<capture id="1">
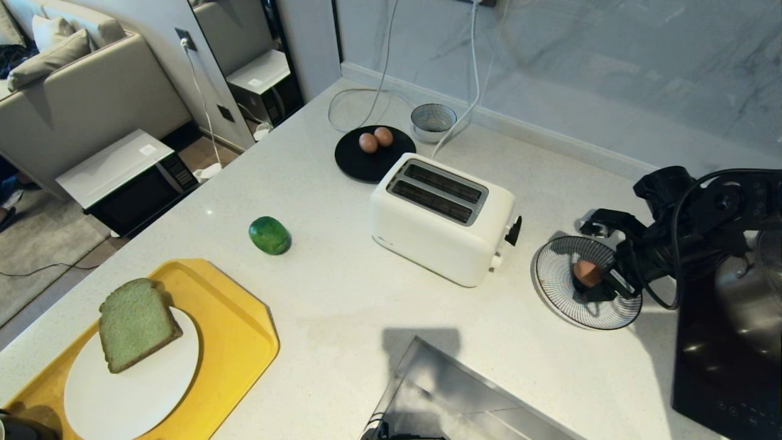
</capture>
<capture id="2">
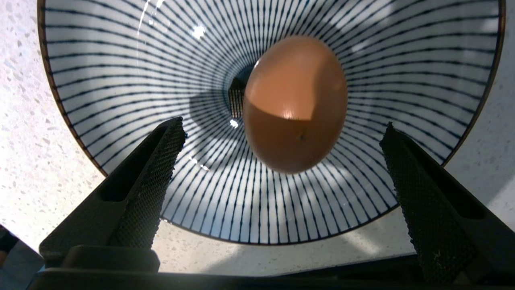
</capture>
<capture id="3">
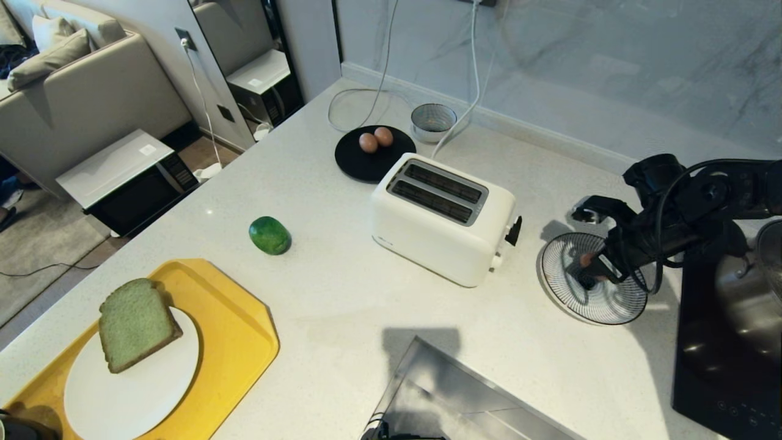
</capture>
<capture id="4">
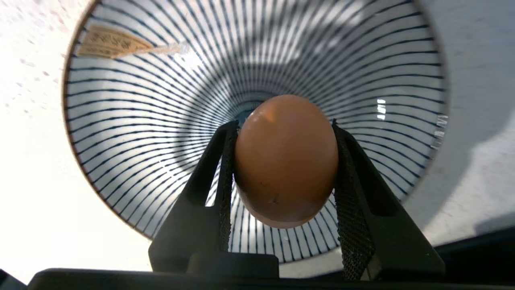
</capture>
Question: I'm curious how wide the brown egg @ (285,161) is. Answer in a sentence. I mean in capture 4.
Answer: The width of the brown egg @ (285,161) is 0.042 m.

